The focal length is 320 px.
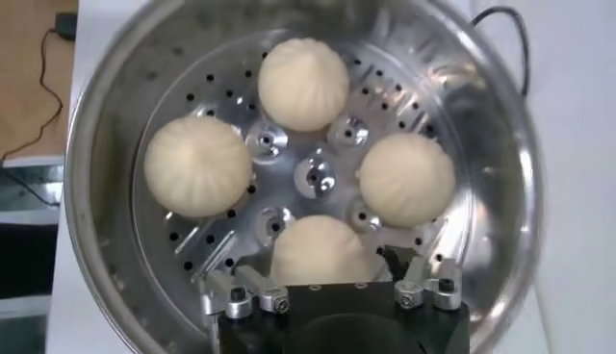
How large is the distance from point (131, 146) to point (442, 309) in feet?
0.754

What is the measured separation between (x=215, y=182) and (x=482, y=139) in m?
0.205

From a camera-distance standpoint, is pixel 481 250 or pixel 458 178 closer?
pixel 481 250

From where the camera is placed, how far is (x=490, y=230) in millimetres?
238

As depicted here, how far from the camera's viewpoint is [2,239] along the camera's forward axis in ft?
2.205

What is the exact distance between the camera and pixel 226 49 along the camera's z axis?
0.272 meters

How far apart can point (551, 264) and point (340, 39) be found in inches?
15.27

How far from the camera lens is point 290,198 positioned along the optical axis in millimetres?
261

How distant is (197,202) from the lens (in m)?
0.220

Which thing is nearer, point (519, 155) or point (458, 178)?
point (519, 155)

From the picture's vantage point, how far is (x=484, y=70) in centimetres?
23.0

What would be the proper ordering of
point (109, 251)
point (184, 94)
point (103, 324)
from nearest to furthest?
1. point (109, 251)
2. point (184, 94)
3. point (103, 324)

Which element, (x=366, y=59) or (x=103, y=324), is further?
(x=103, y=324)

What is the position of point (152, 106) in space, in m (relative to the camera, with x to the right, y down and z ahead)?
(-0.125, -0.060, 0.249)

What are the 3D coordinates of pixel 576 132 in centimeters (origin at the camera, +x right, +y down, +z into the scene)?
(33.5, -6.4, 39.6)

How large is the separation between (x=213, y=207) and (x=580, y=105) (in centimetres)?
46.8

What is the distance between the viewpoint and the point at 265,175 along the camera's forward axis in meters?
0.262

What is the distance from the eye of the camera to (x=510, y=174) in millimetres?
225

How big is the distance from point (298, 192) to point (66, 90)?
1.248m

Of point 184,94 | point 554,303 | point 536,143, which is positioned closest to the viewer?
point 536,143

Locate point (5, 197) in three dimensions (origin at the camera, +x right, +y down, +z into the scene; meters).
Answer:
(-0.826, 0.040, 0.851)

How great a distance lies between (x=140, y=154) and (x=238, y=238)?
9.8 cm

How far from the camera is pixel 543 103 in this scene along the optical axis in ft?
1.310
